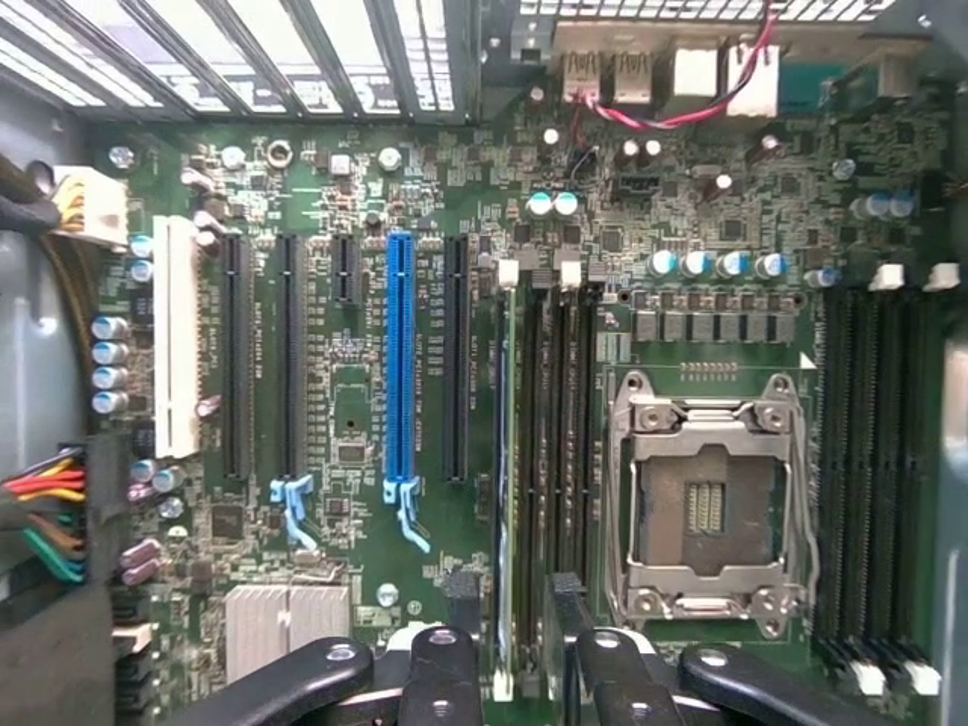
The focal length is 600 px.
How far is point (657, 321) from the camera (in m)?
0.224
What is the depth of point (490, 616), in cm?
23.0
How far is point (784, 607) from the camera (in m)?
0.228
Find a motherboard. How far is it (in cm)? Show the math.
Position in the image: (434, 363)
Edges: (96, 406), (938, 406)
Apparent size = 938 − 96 = 842 px
Real size ≈ 32.0 cm
Depth = focal length × real size / apparent size = 600 × 32.0 / 842 = 22.8 cm
